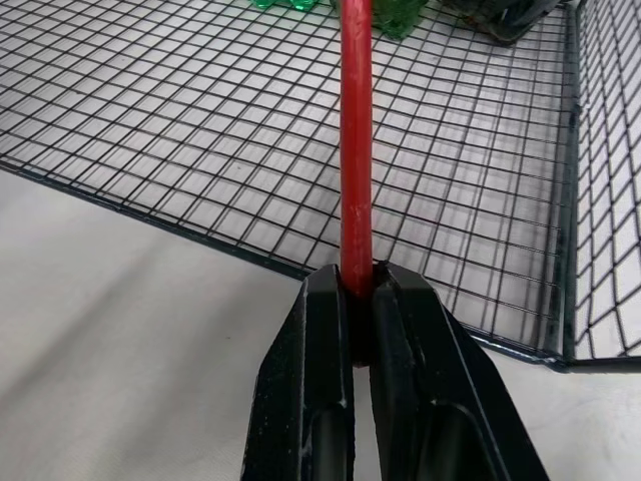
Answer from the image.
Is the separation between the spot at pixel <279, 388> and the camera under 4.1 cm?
Nope.
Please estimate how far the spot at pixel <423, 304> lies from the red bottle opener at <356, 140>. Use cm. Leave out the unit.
3
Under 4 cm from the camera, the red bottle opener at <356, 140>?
Nope.
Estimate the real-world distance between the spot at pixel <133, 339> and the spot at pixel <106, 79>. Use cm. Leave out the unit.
15
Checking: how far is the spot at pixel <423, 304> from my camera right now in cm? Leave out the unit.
7
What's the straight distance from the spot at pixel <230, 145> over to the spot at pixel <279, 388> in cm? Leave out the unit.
14
